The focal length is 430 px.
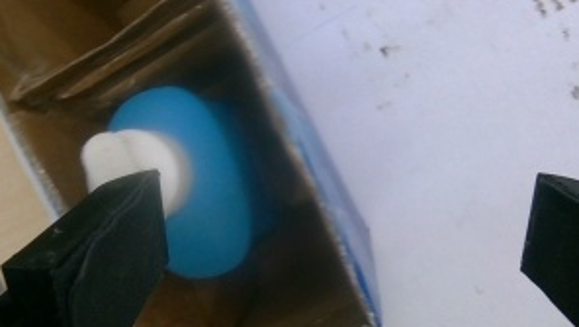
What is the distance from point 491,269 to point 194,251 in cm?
24.9

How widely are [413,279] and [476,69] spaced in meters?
0.166

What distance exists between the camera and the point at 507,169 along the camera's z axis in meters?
0.314

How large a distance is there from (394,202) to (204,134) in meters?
0.200

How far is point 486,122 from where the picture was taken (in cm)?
31.3

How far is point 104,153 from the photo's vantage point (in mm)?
126

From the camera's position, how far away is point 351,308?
19.8 cm

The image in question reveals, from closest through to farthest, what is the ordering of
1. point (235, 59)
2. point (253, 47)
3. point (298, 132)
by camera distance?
1. point (253, 47)
2. point (298, 132)
3. point (235, 59)

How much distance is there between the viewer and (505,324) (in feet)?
1.055

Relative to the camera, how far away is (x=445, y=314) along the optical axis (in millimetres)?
326

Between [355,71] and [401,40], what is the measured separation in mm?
42

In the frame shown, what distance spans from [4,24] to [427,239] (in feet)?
0.971

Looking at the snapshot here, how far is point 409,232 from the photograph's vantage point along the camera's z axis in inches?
12.78

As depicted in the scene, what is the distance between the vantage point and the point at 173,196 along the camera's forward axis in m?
0.142

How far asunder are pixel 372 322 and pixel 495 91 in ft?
0.735

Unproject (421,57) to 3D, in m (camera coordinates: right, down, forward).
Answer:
(0.099, -0.079, 0.315)

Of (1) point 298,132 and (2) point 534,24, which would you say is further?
(2) point 534,24

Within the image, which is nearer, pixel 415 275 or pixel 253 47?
pixel 253 47

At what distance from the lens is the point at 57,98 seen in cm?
20.7

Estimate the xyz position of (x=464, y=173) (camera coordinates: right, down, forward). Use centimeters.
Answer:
(13.3, 0.7, 31.7)

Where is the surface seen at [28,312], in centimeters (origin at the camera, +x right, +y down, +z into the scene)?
(-3.7, 2.1, 6.1)

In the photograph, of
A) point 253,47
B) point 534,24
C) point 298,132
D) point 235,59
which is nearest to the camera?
point 253,47

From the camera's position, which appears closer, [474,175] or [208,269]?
[208,269]
